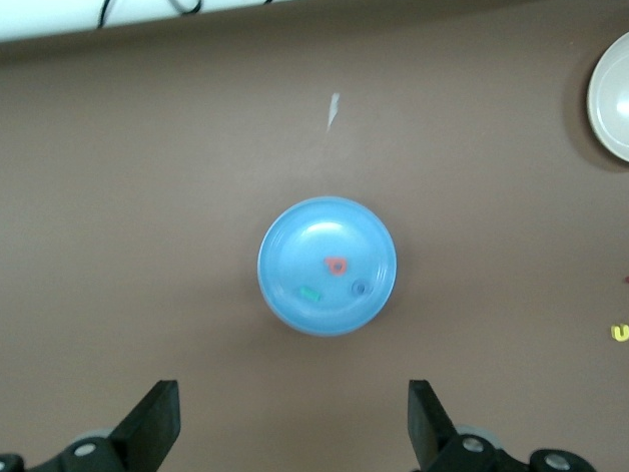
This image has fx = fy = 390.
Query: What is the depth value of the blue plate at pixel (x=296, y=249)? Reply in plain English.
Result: The camera is 0.568 m from the blue plate at pixel (x=296, y=249).
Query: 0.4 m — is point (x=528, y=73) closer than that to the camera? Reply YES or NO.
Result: NO
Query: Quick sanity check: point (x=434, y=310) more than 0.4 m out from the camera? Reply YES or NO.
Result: YES
